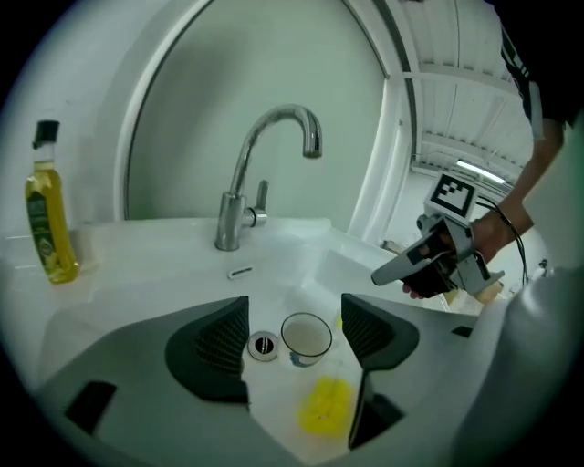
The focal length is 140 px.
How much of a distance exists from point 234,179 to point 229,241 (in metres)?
0.113

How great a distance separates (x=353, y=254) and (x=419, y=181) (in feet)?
13.416

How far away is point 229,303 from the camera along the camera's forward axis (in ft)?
0.221

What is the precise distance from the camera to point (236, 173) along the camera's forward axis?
21.6 centimetres

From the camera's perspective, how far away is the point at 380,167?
120.6 centimetres

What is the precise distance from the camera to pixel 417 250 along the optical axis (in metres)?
0.143

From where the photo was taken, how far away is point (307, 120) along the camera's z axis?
136 mm

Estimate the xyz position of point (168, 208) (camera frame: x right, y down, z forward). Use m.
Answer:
(-0.336, -0.062, 0.290)

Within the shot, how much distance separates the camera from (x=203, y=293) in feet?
0.611

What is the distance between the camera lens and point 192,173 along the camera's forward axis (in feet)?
1.015

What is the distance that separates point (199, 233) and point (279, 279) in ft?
0.681

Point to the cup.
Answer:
(306,335)

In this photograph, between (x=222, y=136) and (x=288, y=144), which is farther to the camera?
(x=288, y=144)

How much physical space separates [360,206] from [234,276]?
55.32 inches

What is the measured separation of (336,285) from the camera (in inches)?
15.96

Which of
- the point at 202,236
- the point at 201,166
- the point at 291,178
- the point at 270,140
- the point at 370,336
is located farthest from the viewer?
the point at 291,178

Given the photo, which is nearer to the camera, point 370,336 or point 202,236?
point 370,336

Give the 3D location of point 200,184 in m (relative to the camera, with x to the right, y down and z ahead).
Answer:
(-0.265, -0.132, 0.334)
